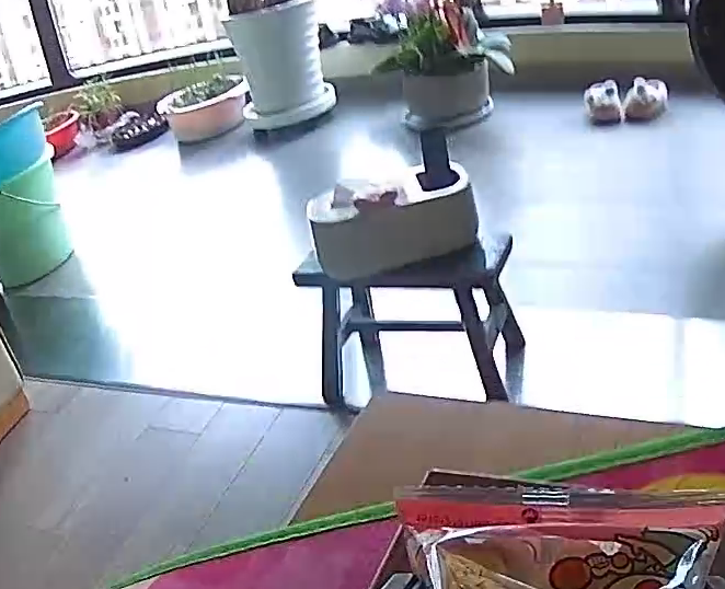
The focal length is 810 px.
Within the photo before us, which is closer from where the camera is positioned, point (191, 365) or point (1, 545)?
point (1, 545)

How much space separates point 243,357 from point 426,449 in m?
1.16

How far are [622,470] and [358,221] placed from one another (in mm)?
830

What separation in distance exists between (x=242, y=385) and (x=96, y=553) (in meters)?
0.43

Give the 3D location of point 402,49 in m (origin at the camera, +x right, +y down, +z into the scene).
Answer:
(0.097, -0.736, 2.396)

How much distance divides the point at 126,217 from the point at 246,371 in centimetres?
109.7

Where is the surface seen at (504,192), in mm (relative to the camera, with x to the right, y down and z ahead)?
(342, -254, 1989)

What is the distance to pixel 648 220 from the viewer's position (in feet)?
5.63

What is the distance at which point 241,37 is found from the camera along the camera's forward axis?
2546 millimetres

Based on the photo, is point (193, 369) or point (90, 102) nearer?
point (193, 369)

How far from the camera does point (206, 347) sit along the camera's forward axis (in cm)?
164.9

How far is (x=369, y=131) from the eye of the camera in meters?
2.46

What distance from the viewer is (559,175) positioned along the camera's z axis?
78.89 inches

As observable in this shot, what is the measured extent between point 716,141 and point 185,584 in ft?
6.45

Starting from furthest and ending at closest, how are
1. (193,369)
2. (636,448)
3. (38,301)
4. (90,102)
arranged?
(90,102)
(38,301)
(193,369)
(636,448)

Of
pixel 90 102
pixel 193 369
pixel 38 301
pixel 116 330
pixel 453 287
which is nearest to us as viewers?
pixel 453 287

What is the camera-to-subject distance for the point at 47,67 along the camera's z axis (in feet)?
11.84

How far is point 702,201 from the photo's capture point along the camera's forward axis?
5.722 ft

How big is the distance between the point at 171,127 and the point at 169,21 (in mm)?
641

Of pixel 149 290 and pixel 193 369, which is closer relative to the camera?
pixel 193 369

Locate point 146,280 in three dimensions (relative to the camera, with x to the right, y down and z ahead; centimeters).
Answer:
(-54.5, -4.3, 200.9)

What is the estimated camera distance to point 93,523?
1.25 m

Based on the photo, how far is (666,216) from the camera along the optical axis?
67.76 inches
